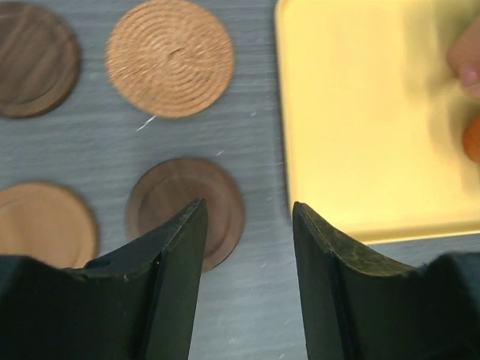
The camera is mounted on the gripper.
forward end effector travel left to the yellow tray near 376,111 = 5.0 inches
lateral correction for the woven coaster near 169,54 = left 2.5 inches
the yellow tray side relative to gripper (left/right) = right
